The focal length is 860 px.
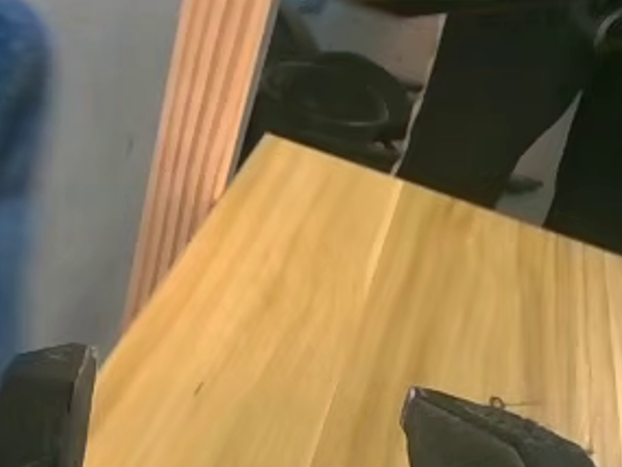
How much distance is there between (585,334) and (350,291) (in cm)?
12.8

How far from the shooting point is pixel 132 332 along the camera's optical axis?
17.78 inches

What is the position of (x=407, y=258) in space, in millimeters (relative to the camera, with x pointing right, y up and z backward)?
(56, -16, -536)

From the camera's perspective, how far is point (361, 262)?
53.2 cm

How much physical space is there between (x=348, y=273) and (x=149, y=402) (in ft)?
0.533

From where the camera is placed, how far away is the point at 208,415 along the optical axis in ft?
1.331

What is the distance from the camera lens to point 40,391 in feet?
0.254

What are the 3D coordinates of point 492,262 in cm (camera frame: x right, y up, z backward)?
(10.5, -1.9, -53.0)

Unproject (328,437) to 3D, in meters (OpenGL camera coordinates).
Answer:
(0.008, -0.095, -0.399)

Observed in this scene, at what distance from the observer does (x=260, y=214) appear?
0.580 meters

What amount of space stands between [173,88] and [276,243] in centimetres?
11.5

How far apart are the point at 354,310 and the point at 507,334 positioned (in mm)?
82

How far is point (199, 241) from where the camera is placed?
534 mm

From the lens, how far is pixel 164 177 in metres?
0.548

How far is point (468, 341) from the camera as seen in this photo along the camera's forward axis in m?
0.465

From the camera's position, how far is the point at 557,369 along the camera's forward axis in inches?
17.64
